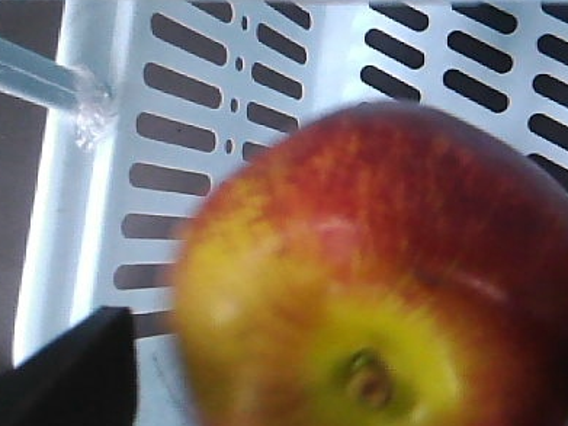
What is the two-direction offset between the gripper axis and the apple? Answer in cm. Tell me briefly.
About 0.3 centimeters right and 1.2 centimeters up.
